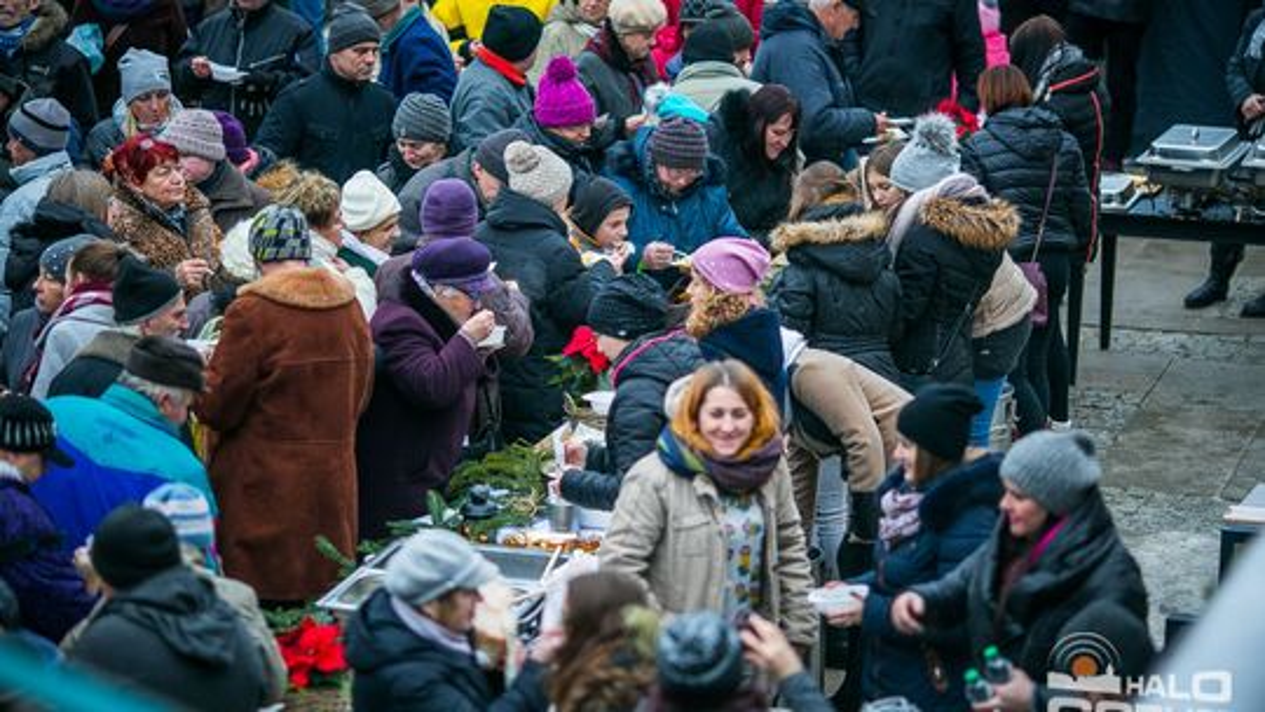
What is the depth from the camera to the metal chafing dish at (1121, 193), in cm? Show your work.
Opposite edges: (1099, 190), (1142, 190)
True span across the view ≈ 24.7 cm
Apparent span = 1142 − 1099 = 43 px
Focal length ≈ 4440 px
Depth = focal length × true span / apparent span = 4440 × 24.7 / 43 = 2550.4 cm
